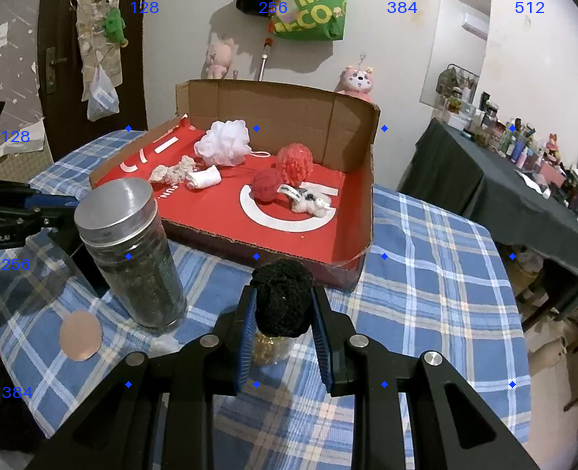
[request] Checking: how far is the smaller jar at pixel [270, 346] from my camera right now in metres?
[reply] 0.166 metres
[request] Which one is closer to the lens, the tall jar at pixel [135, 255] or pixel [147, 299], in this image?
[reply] the tall jar at pixel [135, 255]
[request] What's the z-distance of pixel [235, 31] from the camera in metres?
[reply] 0.988 metres
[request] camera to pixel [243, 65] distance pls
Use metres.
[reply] 1.120 metres
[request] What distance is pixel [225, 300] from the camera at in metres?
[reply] 0.223 metres
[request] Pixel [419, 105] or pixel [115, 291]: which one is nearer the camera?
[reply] pixel [115, 291]
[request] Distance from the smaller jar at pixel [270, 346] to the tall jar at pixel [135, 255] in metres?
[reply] 0.110 metres
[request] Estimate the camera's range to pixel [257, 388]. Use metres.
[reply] 0.168 metres
